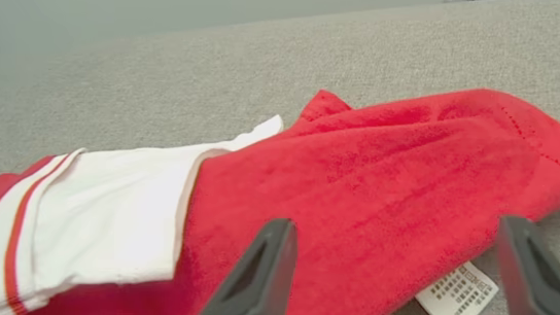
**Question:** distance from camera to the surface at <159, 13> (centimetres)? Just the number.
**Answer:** 93.0

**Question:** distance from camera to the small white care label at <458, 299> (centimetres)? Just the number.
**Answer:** 17.0

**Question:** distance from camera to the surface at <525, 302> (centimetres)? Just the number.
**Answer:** 7.9

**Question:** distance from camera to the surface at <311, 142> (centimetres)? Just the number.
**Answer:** 19.1

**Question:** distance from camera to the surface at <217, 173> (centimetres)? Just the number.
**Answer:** 20.0

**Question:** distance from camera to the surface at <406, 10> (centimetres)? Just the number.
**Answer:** 39.6

